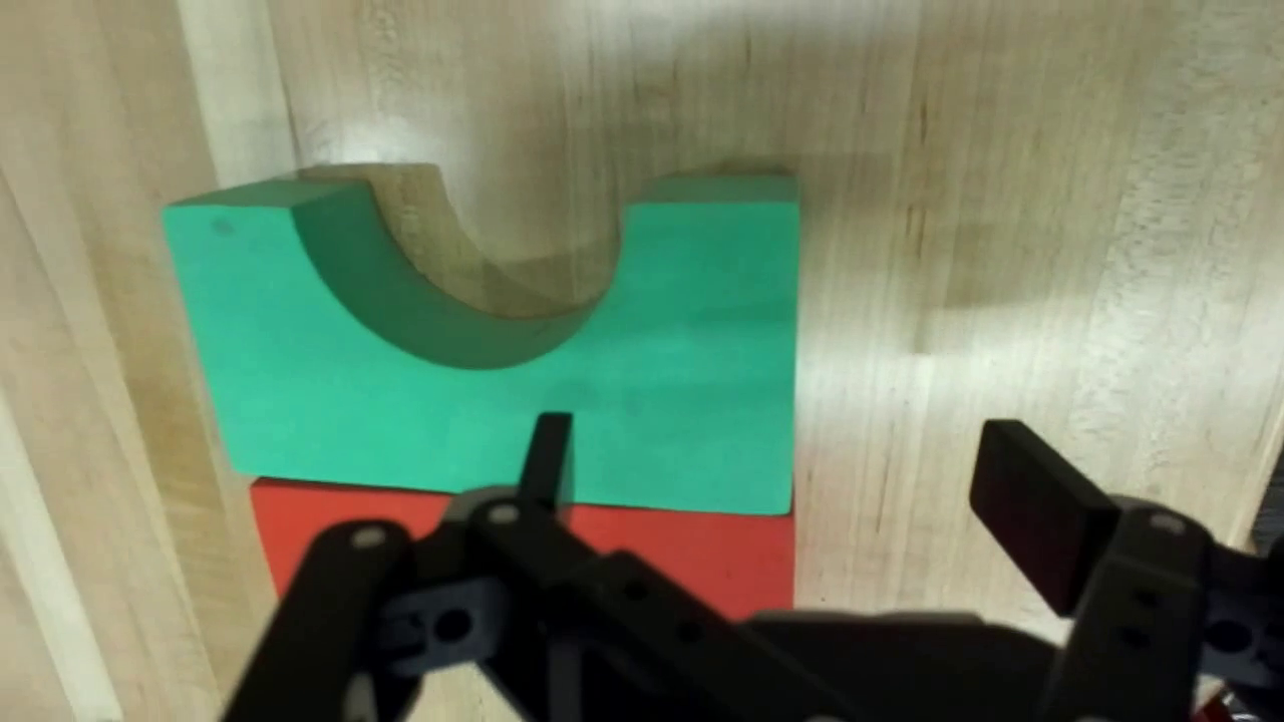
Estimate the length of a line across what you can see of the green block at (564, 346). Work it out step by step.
Real size ≈ 15.0 cm
Opposite edges: (196, 346), (795, 346)
Size in the image = 795 - 196 = 599 px
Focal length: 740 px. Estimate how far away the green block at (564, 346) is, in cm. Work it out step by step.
Distance from the camera = focal length × real size / size in the image = 740 × 15.0 / 599 = 18.5 cm
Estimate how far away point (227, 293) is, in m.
0.181
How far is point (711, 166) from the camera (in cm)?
18.3
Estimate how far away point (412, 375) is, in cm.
18.1
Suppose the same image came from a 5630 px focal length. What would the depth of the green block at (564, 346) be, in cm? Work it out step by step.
Distance from the camera = focal length × real size / size in the image = 5630 × 15.0 / 599 = 141.0 cm
